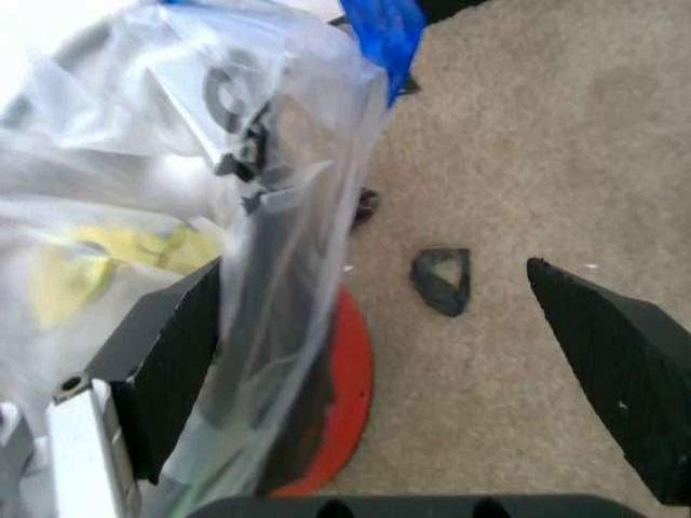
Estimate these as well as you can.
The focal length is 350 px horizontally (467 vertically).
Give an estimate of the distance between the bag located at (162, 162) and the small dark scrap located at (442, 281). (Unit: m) 0.297
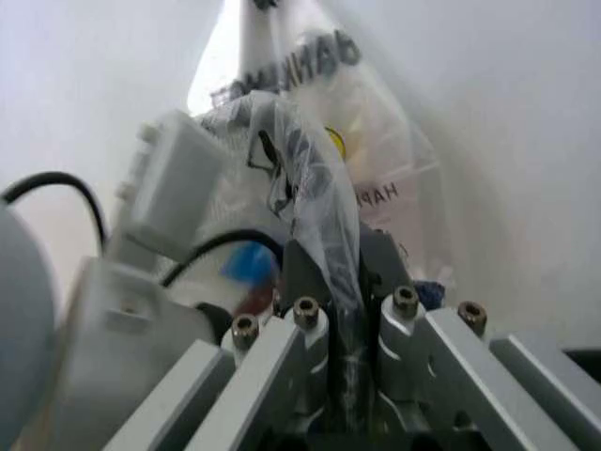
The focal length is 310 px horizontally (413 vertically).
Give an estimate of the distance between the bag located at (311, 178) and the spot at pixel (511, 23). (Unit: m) 0.374
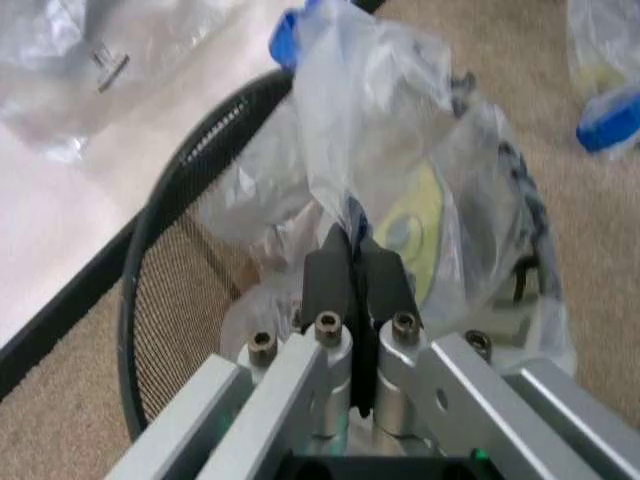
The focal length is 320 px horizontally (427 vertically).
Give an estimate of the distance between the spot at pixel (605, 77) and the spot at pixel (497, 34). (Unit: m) 0.201
